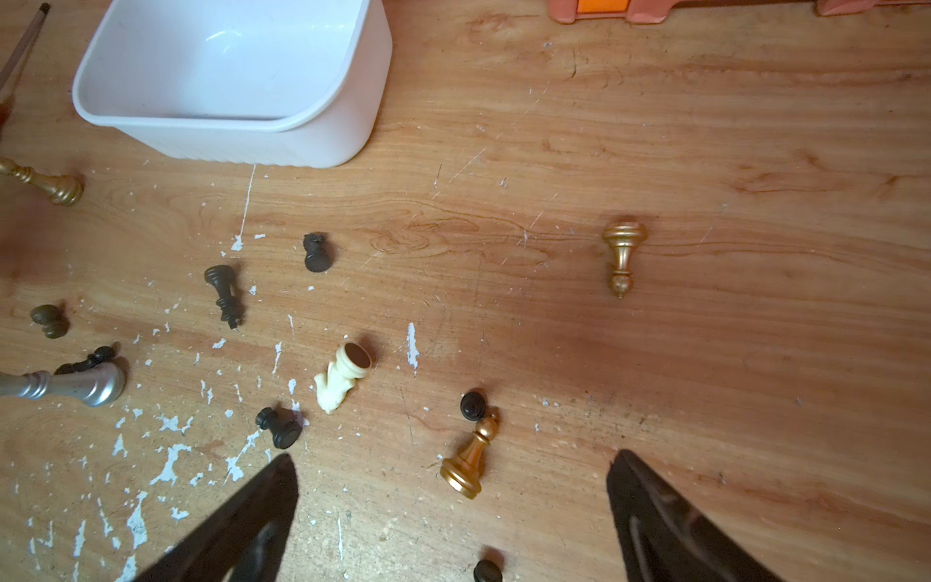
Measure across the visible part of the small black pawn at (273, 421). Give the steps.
True size ≈ 3.0 cm
Opposite edges: (262, 410), (294, 442)
Size in the image = √((294 - 262)² + (442 - 410)²) = 45 px
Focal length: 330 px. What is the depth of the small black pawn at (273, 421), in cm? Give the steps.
Distance from the camera = focal length × true size / size in the image = 330 × 3.0 / 45 = 22.0 cm
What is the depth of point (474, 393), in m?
0.205
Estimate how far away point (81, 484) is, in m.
0.243
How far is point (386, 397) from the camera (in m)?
0.218
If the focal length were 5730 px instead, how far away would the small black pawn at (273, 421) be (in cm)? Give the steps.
Distance from the camera = focal length × true size / size in the image = 5730 × 3.0 / 45 = 382.0 cm
